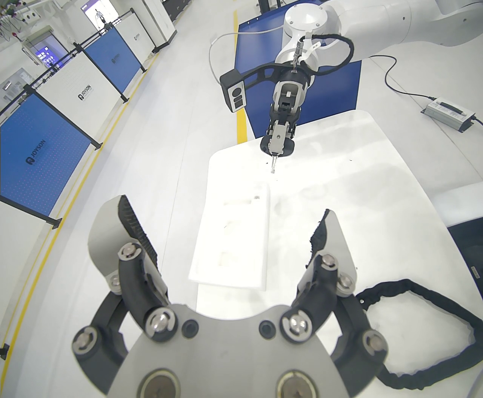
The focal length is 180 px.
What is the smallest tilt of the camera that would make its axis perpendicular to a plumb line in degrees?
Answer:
51 degrees
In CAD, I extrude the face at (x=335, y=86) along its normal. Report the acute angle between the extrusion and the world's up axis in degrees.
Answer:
90 degrees
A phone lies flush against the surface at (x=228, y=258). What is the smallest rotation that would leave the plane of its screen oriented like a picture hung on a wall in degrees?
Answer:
87 degrees
